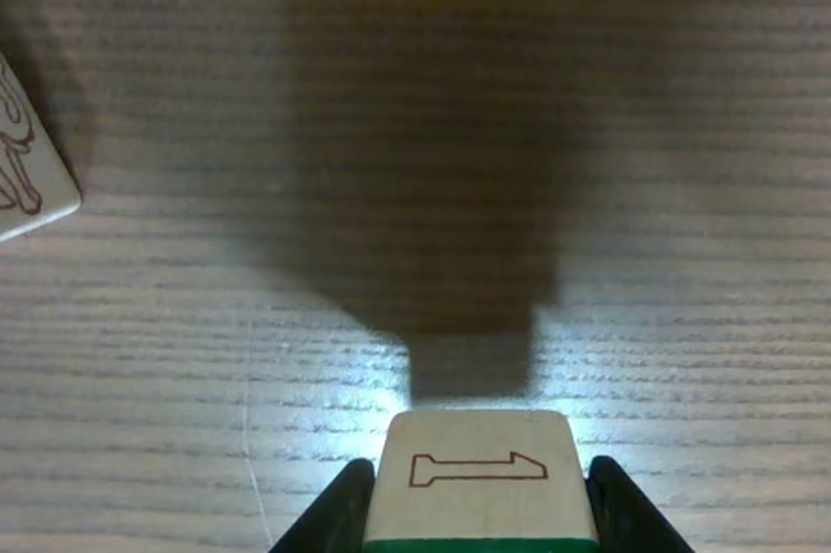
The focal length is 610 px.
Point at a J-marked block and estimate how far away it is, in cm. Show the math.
Position in the image: (478, 525)
Edges: (370, 513), (589, 513)
Span in pixels = 589 − 370 = 219 px
Physical span ≈ 2.8 cm
Depth = focal length × physical span / span in pixels = 610 × 2.8 / 219 = 7.8 cm
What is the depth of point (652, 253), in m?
0.116
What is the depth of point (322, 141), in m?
0.107
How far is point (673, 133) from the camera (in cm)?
10.9
